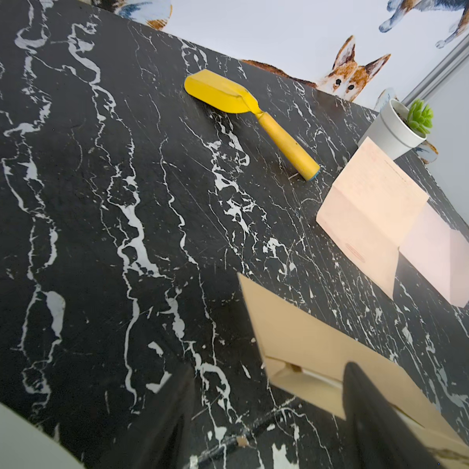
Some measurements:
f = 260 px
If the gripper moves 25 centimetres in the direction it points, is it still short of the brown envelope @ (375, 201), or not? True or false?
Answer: true
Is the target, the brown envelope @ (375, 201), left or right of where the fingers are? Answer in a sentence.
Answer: Relative to the gripper, the brown envelope @ (375, 201) is on the right.
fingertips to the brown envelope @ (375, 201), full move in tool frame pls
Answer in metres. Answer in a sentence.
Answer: The TCP reaches the brown envelope @ (375, 201) after a tool-frame translation of 0.164 metres right, 0.059 metres down and 0.317 metres forward.
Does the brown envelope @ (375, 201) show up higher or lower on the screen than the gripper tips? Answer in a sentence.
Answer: The brown envelope @ (375, 201) is higher in the picture.
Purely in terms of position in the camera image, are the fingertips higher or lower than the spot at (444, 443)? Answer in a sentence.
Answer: In the camera image, the fingertips appear higher than the spot at (444, 443).
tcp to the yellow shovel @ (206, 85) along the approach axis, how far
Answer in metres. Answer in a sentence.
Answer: The axial distance from the jaws to the yellow shovel @ (206, 85) is 0.295 metres.
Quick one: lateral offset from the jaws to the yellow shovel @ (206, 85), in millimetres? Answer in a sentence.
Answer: The left-right offset of the yellow shovel @ (206, 85) with respect to the end effector is 77 millimetres left.
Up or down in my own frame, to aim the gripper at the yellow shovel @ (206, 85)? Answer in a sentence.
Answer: In the end effector's frame, the vertical direction toward the yellow shovel @ (206, 85) is up.
